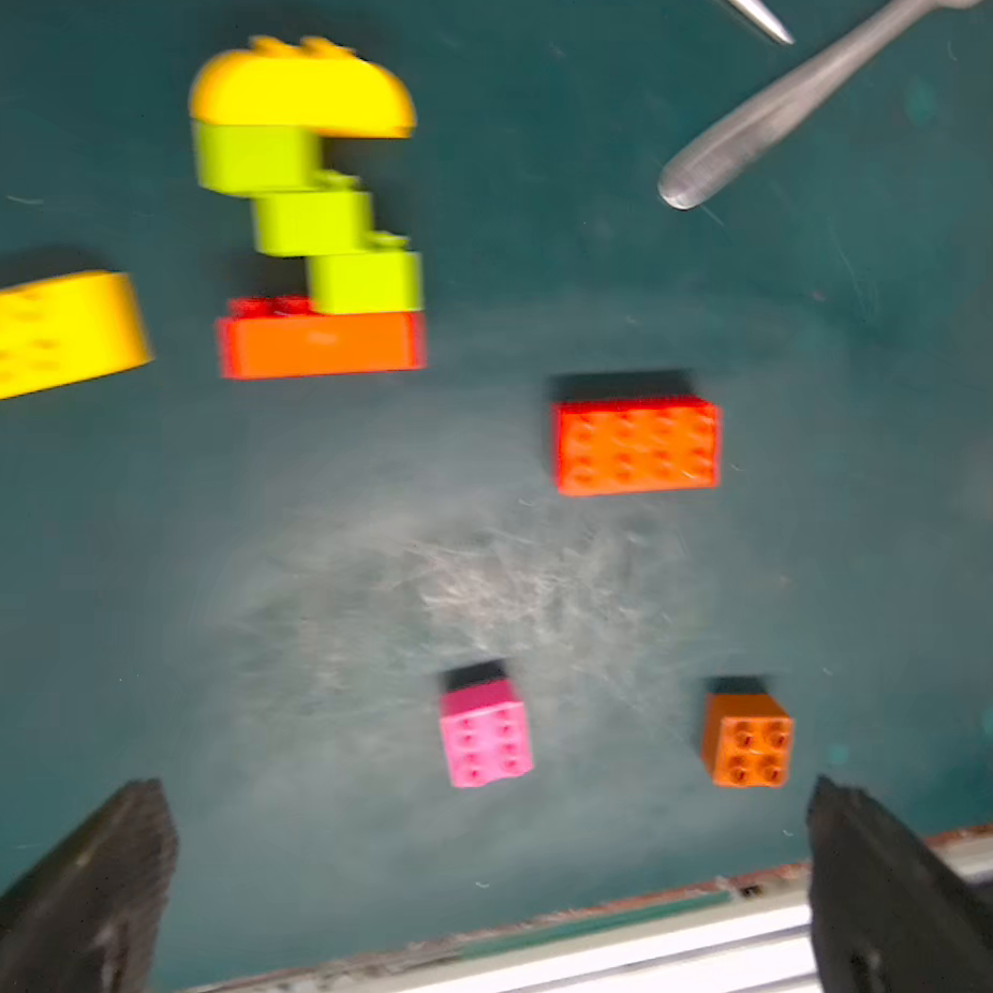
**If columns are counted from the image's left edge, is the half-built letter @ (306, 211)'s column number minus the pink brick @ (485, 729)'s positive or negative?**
Negative

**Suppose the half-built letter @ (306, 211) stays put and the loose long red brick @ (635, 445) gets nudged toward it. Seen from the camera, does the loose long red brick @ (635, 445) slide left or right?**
Left

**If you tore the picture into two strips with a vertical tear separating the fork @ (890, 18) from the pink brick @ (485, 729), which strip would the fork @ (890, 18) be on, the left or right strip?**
Right

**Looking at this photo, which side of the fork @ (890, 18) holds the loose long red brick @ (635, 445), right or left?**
Left

